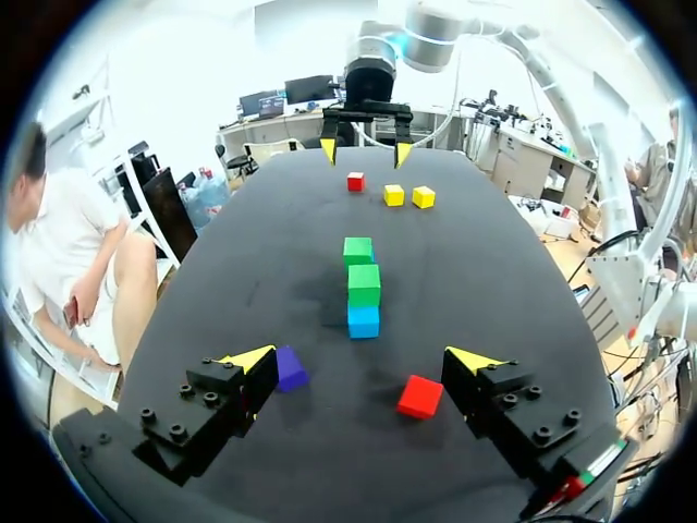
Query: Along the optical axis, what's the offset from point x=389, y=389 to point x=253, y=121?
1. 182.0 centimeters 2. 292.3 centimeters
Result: 1
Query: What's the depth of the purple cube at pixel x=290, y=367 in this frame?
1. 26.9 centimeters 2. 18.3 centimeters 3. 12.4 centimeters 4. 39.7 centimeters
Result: 2
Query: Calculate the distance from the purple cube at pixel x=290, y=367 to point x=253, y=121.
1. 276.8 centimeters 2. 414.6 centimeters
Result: 1
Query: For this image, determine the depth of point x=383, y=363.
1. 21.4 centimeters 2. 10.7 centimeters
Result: 1
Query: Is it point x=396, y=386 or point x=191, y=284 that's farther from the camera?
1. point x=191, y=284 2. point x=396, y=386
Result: 1
